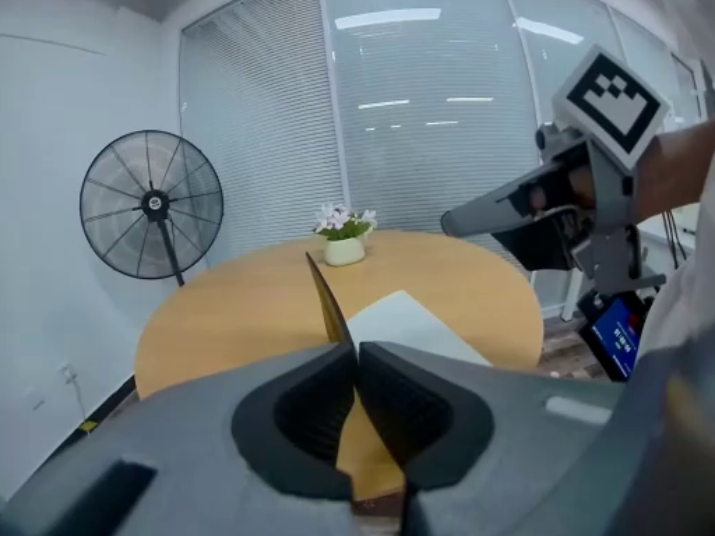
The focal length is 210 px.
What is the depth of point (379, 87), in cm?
94.4
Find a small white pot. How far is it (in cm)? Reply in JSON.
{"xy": [341, 253], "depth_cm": 62.0}
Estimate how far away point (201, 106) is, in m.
1.062
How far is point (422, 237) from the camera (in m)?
0.832
